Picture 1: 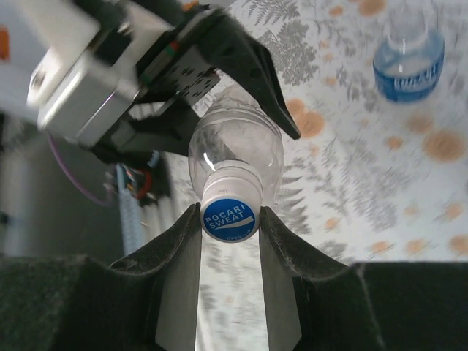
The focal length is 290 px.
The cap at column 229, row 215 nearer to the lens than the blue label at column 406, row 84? Yep.
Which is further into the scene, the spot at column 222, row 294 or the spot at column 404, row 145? spot at column 404, row 145
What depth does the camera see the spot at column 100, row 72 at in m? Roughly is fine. 0.11
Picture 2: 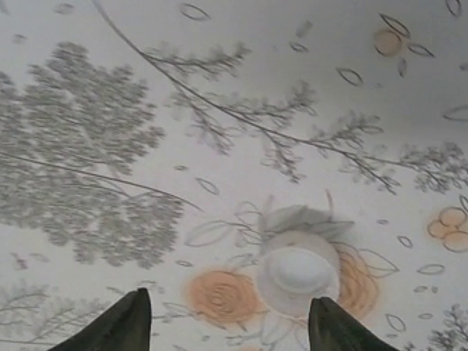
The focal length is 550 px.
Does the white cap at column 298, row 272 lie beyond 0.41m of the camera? Nope.
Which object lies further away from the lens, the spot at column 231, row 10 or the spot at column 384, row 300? spot at column 384, row 300
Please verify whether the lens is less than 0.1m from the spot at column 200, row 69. Nope.
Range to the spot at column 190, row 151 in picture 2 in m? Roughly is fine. 0.19
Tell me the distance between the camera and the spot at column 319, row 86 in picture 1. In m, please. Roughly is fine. 0.45
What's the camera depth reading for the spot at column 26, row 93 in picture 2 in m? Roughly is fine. 0.20
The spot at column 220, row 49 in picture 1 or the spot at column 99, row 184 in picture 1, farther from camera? spot at column 99, row 184 in picture 1
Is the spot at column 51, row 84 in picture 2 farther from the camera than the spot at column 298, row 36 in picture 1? Nope.
